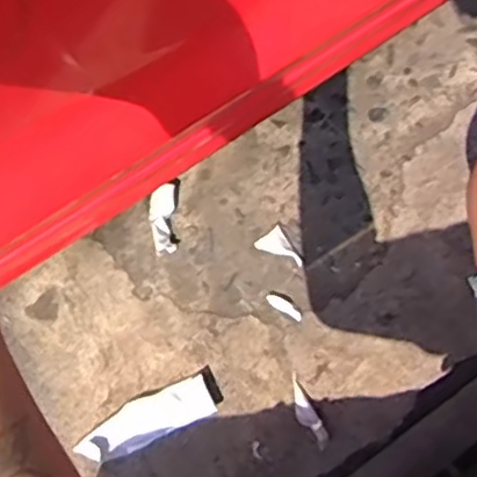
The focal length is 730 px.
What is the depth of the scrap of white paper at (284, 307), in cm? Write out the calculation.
Endpoints: (265, 295), (302, 317)
Actual span ≈ 4.6 cm
Apparent span = √((302 − 265)² + (317 − 295)²) = 43 px
Depth = focal length × actual span / apparent span = 730 × 4.6 / 43 = 78.1 cm
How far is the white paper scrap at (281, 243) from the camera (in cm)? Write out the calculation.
Endpoints: (270, 230), (300, 268)
Actual span ≈ 5.3 cm
Apparent span = √((300 − 270)² + (268 − 230)²) = 48 px
Depth = focal length × actual span / apparent span = 730 × 5.3 / 48 = 80.6 cm
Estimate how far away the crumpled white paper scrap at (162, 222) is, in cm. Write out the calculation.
Endpoints: (163, 183), (162, 254)
Actual span ≈ 8.0 cm
Apparent span = √((163 − 162)² + (254 − 183)²) = 71 px
Depth = focal length × actual span / apparent span = 730 × 8.0 / 71 = 82.3 cm
